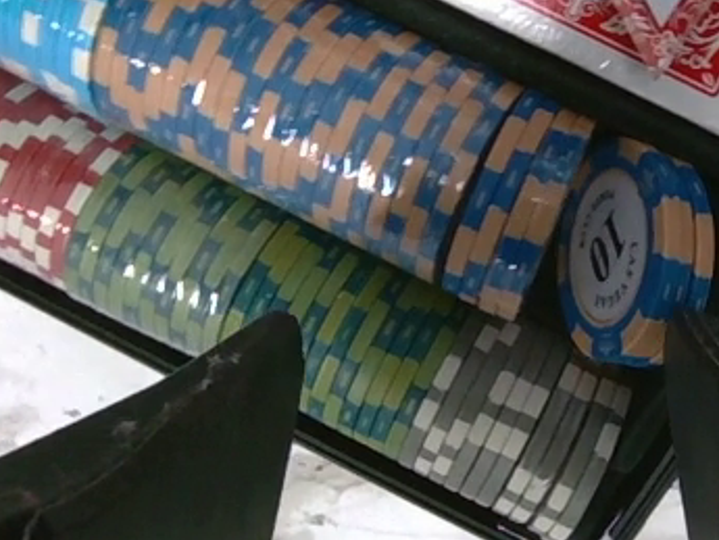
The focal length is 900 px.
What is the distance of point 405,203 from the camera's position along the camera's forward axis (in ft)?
0.484

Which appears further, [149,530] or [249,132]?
[249,132]

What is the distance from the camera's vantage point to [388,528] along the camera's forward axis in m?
0.261

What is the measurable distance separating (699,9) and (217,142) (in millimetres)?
82

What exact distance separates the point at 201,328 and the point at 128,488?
94 millimetres

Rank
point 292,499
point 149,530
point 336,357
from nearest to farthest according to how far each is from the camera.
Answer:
point 149,530, point 336,357, point 292,499

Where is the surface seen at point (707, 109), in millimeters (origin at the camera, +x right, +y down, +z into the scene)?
(57, -26, 139)

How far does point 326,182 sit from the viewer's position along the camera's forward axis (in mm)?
152

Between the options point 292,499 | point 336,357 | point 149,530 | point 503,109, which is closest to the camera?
point 149,530

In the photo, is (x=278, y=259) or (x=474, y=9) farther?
(x=278, y=259)

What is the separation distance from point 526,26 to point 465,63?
0.012 m

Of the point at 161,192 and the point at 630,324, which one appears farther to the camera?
the point at 161,192

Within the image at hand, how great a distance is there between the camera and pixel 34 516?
75 millimetres

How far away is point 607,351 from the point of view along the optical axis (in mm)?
155

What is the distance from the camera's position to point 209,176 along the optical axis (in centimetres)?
18.4

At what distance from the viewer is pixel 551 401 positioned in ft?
0.538

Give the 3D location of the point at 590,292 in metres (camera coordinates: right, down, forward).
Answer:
(0.041, 0.004, 0.157)

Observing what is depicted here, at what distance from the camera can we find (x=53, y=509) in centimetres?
7.7

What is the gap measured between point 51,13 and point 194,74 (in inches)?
1.06

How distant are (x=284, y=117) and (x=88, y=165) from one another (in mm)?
51

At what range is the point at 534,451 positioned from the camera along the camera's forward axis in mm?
164

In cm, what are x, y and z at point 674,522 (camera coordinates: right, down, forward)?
(7.8, 6.3, 21.8)

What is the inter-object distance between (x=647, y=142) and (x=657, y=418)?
0.049m
